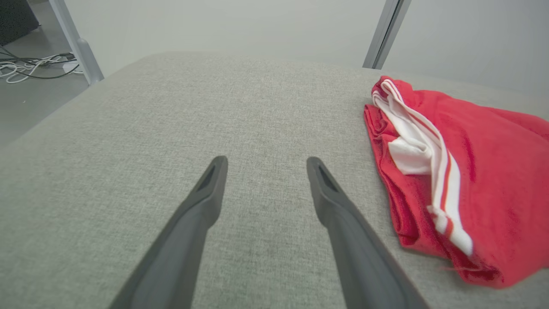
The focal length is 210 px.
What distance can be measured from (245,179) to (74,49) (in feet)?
3.438

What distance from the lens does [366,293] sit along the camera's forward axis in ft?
0.170

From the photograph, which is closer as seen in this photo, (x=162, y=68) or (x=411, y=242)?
(x=411, y=242)

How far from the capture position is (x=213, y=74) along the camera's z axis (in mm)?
300

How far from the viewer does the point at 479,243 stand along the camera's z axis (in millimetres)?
106

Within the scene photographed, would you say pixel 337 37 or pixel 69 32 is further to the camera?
pixel 69 32

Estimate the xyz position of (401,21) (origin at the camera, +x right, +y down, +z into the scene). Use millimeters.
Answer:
(350, -341, 567)

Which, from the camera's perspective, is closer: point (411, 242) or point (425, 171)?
point (411, 242)

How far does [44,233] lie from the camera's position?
12.8 cm

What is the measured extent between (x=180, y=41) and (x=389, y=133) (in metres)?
0.735

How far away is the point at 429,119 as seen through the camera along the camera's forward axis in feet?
0.608

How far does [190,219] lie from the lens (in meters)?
0.070

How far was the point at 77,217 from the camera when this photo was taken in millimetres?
137

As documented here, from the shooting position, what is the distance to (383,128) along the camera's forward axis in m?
0.189

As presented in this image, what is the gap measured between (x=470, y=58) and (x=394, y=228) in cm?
74.0

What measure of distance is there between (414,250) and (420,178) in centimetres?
5.2

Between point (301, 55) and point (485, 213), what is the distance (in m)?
0.621

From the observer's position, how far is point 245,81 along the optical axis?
0.931ft

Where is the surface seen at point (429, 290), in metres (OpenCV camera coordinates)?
(0.090, 0.085, 0.117)

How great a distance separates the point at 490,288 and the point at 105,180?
10.72 inches

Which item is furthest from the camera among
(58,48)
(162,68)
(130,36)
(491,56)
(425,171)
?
(58,48)

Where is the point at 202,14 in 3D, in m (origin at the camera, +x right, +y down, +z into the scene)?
(-0.214, -0.394, 0.623)

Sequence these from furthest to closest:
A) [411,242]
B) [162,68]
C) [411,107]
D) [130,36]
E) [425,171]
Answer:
[130,36]
[162,68]
[411,107]
[425,171]
[411,242]
